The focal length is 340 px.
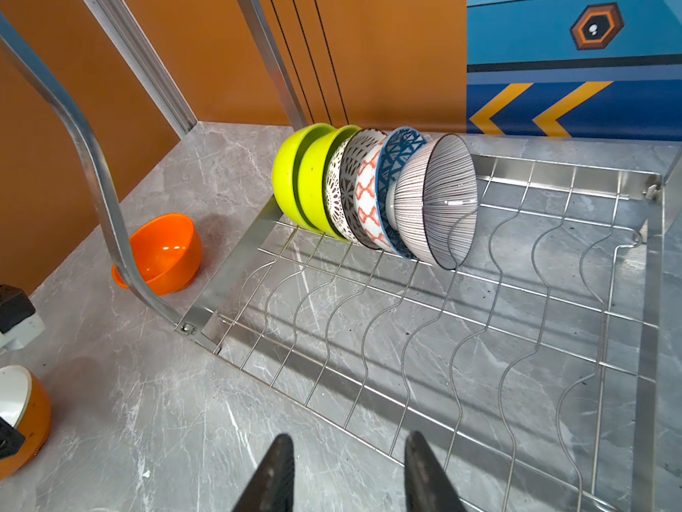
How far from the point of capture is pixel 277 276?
0.43m

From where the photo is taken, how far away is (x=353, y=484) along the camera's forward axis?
0.912 ft

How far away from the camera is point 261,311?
407 mm

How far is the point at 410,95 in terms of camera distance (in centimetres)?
51.4

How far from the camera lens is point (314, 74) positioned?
0.56m

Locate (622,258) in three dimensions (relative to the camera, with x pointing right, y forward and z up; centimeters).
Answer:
(27.0, 32.1, -0.2)

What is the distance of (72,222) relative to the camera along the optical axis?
63.8 cm

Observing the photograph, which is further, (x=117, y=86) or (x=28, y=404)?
(x=117, y=86)

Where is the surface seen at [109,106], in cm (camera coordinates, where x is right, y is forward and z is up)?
(-44.1, 66.2, 26.5)

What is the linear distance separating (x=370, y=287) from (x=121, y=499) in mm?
303

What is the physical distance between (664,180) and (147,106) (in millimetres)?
837

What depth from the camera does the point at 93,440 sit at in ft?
1.21

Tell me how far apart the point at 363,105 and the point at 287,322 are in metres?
0.36

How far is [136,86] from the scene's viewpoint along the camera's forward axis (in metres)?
0.70

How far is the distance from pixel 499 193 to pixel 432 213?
10.9 cm

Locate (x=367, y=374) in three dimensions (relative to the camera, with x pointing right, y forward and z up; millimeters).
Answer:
(24, 316, -102)

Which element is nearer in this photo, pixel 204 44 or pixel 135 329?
pixel 135 329

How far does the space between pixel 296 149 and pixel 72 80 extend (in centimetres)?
53.5

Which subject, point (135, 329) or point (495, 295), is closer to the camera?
point (495, 295)

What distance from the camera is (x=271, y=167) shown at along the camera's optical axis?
0.58m

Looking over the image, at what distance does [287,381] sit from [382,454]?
115 millimetres

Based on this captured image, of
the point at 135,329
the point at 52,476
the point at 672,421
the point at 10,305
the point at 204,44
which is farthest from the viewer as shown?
the point at 204,44

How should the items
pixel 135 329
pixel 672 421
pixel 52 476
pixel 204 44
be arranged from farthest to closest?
pixel 204 44 > pixel 135 329 > pixel 52 476 > pixel 672 421
